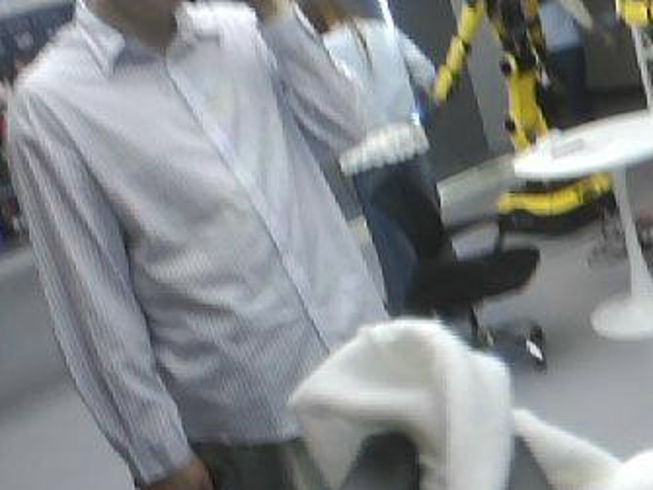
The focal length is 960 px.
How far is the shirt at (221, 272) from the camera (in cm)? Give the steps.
Actual size: about 53.6 cm
Edge pixels: (164, 53), (265, 440)
Apparent size = sqrt((265 - 164)^2 + (440 - 53)^2) = 400 px
Distance = focal length * actual size / apparent size = 960 * 53.6 / 400 = 128.6 cm
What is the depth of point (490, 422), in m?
0.105
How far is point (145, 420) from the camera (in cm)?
119.7
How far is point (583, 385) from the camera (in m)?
3.065
